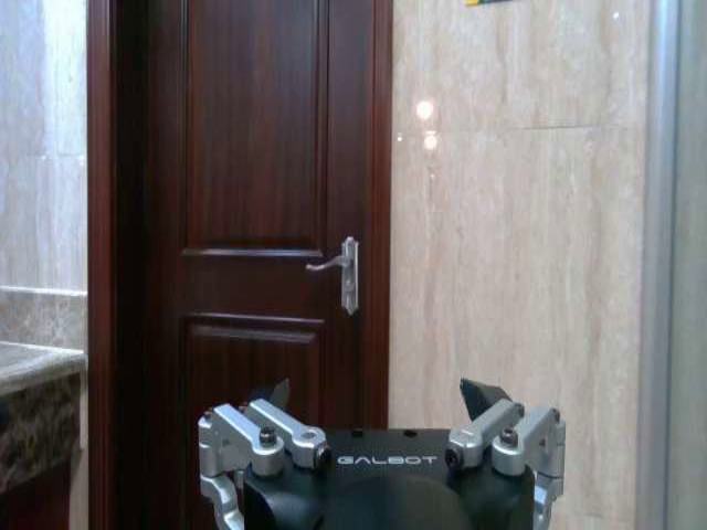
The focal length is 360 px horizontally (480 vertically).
Input: What's the distance to the spot at pixel (x=667, y=191) from the camera position?
Output: 683 mm
Input: How far back from the lens is the spot at pixel (x=158, y=127)?
Output: 1067 mm
Input: Now determine: the spot at pixel (x=224, y=478) or the spot at pixel (x=249, y=207), which is farther from the camera?
Output: the spot at pixel (x=249, y=207)
Input: The spot at pixel (x=25, y=313) further away than the spot at pixel (x=535, y=350)? True or false?
Output: true
Input: How far from the camera would you say the spot at pixel (x=309, y=186) is?
Output: 966 mm
